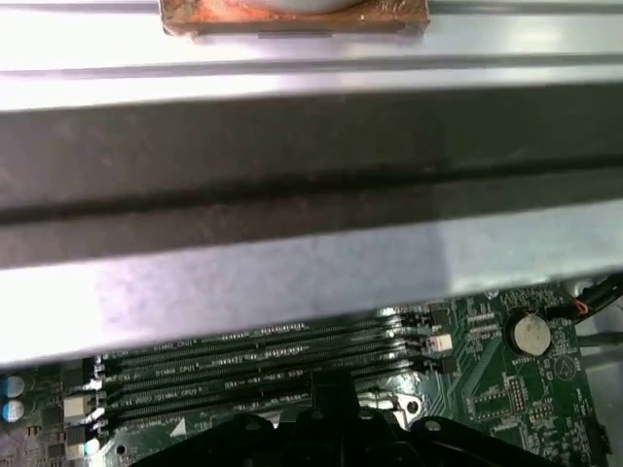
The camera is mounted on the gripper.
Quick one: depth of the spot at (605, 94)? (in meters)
Around 0.036 meters.

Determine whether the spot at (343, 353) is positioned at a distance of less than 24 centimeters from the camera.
yes

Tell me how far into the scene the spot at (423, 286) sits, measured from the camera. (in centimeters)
It's roughly 3.2 centimeters from the lens.

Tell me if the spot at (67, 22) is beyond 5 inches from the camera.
yes

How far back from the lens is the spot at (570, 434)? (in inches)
I'd say 7.4 inches.

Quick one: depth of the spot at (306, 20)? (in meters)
Depth: 0.222 meters.

